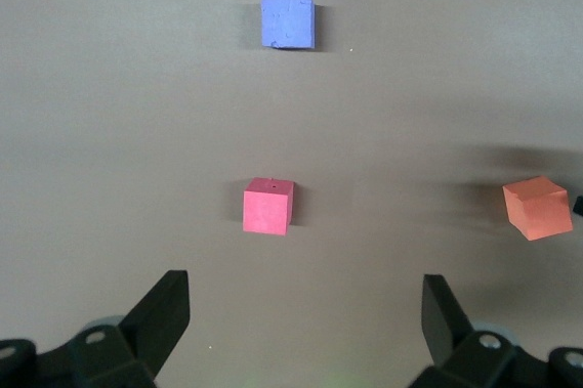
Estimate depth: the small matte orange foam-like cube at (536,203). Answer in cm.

About 52 centimeters.

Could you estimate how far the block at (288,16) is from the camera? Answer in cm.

About 48 centimeters.

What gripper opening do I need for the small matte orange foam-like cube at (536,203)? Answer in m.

About 0.08 meters.

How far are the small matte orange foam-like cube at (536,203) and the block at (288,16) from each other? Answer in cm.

About 40 centimeters.

